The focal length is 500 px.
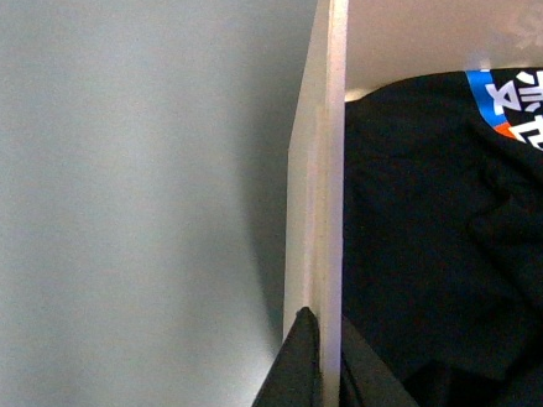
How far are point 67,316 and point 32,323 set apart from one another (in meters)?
0.024

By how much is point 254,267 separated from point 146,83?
15.8 cm

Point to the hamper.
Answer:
(319, 176)

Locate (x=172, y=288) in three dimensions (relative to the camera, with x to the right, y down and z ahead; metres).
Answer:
(-0.069, 0.060, 0.342)

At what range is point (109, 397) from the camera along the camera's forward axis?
327mm

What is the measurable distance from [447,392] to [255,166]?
0.195 m

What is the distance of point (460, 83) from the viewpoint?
0.290 meters

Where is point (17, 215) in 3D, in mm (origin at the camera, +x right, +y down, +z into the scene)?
(-181, 9, 348)

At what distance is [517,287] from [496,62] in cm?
12.6

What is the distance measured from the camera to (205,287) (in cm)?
34.4

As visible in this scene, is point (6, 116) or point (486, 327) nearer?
point (486, 327)

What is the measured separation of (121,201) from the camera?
353 mm

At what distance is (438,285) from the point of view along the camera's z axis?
271 mm

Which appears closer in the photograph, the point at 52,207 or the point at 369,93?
the point at 369,93

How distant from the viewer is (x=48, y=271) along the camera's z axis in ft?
1.121

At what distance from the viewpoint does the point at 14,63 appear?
369 millimetres

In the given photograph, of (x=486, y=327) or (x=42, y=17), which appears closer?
(x=486, y=327)

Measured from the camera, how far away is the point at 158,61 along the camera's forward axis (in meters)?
0.373
